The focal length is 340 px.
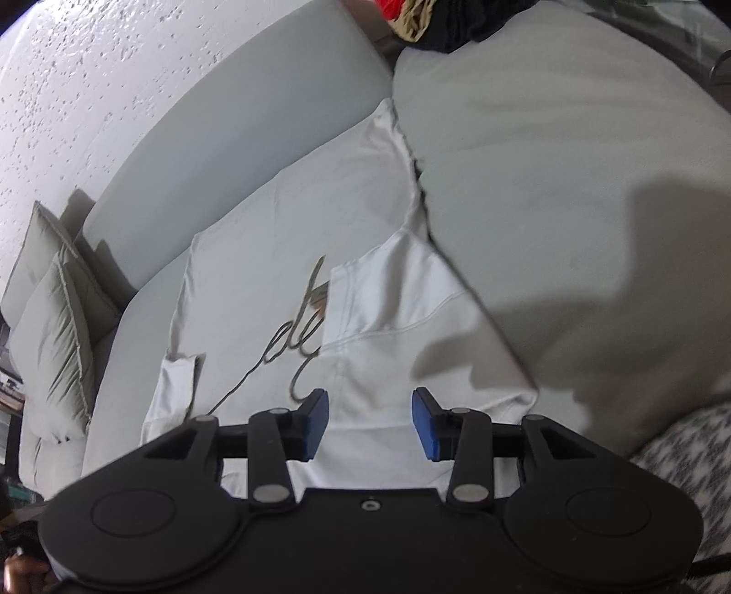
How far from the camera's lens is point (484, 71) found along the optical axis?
27.3 centimetres

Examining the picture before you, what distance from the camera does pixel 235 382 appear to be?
1.022 feet

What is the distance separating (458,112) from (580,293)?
0.23 m

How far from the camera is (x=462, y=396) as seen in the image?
7.35 inches

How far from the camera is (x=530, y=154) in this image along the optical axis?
8.27 inches

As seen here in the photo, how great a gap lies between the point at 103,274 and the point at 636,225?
3.652 ft

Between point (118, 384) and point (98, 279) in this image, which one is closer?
point (118, 384)

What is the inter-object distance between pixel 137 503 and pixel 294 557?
0.03 metres

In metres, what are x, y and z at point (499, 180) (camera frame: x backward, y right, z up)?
(-0.228, 0.091, 0.105)

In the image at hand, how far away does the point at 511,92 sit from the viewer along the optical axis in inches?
9.34

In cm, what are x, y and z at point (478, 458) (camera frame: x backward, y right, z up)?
(-7.0, 2.3, -3.1)

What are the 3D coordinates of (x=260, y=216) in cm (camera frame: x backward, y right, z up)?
(-48.7, -18.2, 16.1)

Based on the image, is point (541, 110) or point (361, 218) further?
point (361, 218)

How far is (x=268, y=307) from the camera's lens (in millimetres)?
352

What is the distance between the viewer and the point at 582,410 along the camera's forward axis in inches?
5.69

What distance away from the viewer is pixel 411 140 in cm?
37.4

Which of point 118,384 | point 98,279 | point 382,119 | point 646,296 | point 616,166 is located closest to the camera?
point 646,296

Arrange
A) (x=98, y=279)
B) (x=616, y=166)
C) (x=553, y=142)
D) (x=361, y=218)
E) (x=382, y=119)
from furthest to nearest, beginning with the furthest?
1. (x=98, y=279)
2. (x=382, y=119)
3. (x=361, y=218)
4. (x=553, y=142)
5. (x=616, y=166)

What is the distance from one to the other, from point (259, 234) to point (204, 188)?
0.26 m

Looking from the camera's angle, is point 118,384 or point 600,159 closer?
point 600,159

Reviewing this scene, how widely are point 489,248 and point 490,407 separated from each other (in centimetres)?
10.9

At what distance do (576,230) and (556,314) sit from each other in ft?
0.17

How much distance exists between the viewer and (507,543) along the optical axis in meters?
0.04
